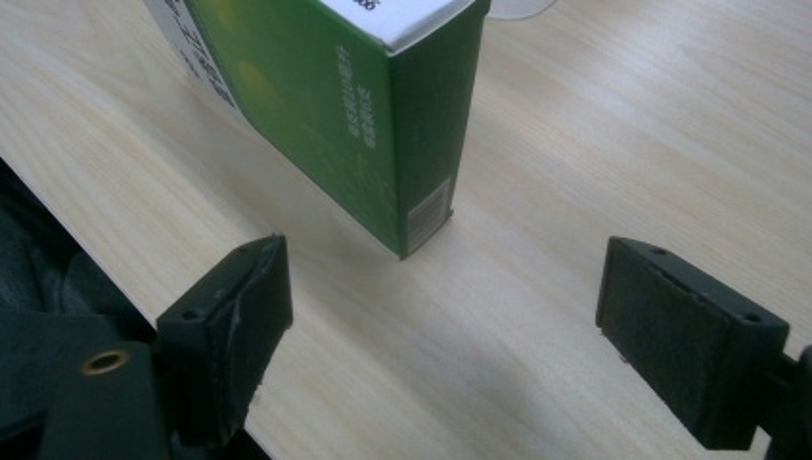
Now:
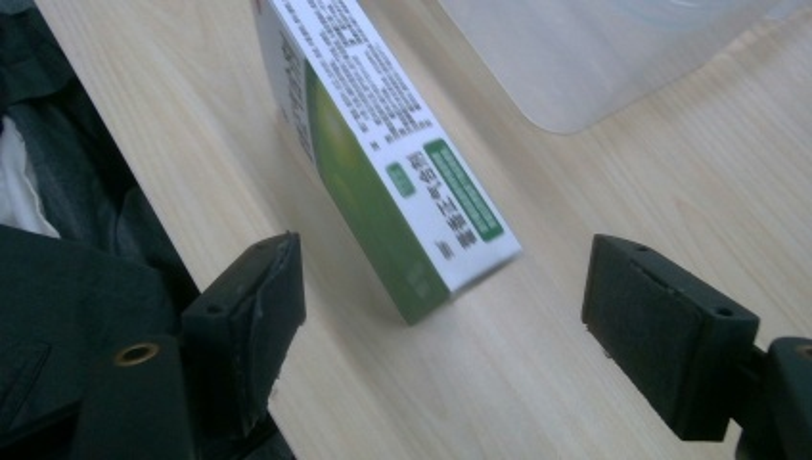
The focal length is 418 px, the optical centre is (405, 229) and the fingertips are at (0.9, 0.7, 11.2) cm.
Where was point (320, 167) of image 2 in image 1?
[247, 114]
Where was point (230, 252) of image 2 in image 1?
[154, 232]
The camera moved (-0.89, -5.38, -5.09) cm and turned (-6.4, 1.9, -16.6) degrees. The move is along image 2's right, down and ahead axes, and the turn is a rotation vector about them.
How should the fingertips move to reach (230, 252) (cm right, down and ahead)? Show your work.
In image 1: (154, 232)
Lens distortion: small
With the camera's turn undone = (154, 232) rotated by (6.4, -1.9, 16.6) degrees = (148, 109)
Parallax in y = 109 - 252 = -143 px
Pixels from centre = 109 - 229 = -120 px
Depth = (focal length * move down - pixels from centre * move ahead) / parallax = (418 * (-5.38) - (-120) * (-5.09)) / (-143) = (-2248.84 - 610.8) / (-143) = -2859.64 / (-143) = 20.0 cm
Right of the camera = (x - centre x) * depth / focal length = (230 - 405) * 20.0 / 418 = -8.4 cm
Down from the camera = (y - centre y) * depth / focal length = (252 - 229) * 20.0 / 418 = 1.1 cm
From the fingertips = (right, down, depth) - fingertips = (-8.4, 1.1, 20.0) - (0.9, 0.7, 11.2) = (-9.3, 0.4, 8.8) cm
Between the fingers? no
